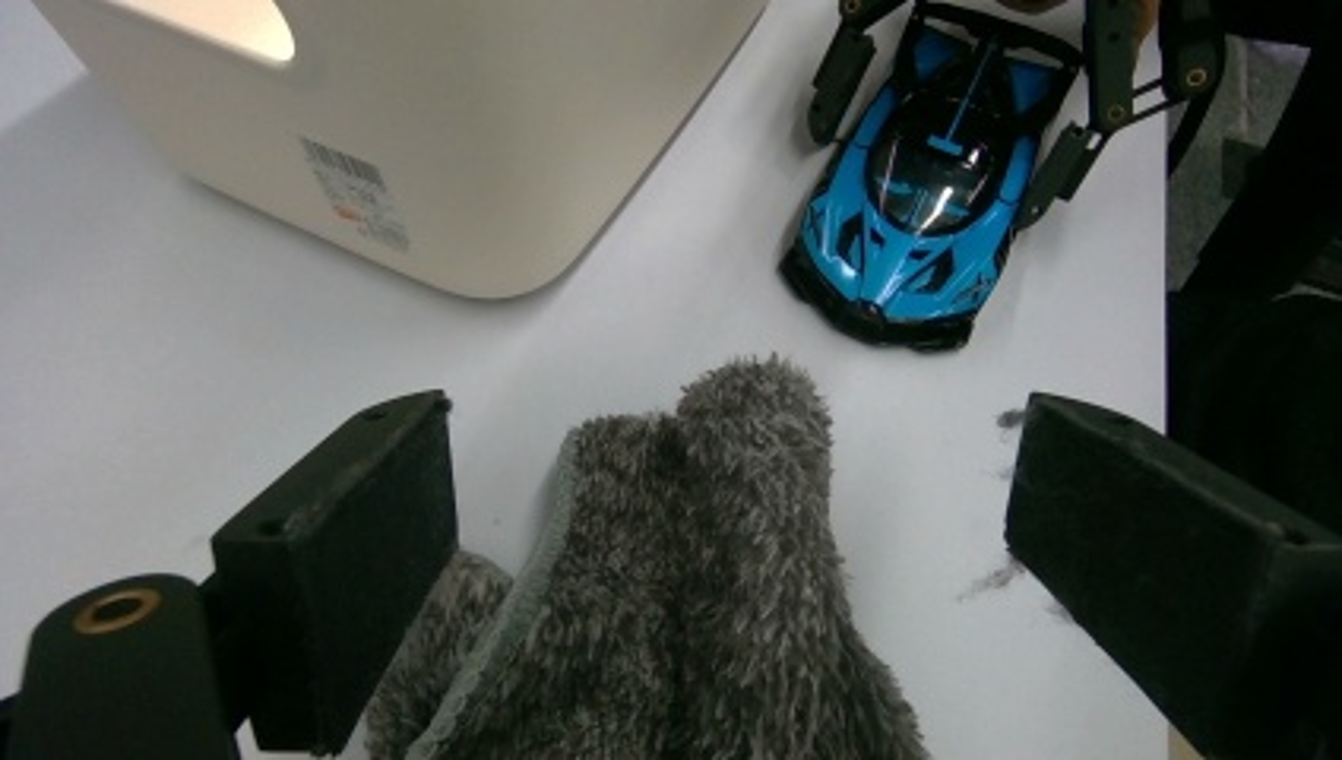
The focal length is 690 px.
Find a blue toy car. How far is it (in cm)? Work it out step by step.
Location: (897, 258)
Edge pixels: (852, 136), (1014, 217)
Size in the image = √((1014 − 852)² + (217 − 136)²) = 181 px
Actual size ≈ 6.2 cm
Distance = focal length × actual size / size in the image = 690 × 6.2 / 181 = 23.6 cm
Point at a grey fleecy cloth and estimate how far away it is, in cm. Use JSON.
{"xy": [669, 644], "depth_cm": 14.9}
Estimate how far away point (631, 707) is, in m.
0.14
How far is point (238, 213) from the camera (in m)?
0.25
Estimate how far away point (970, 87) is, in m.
0.25
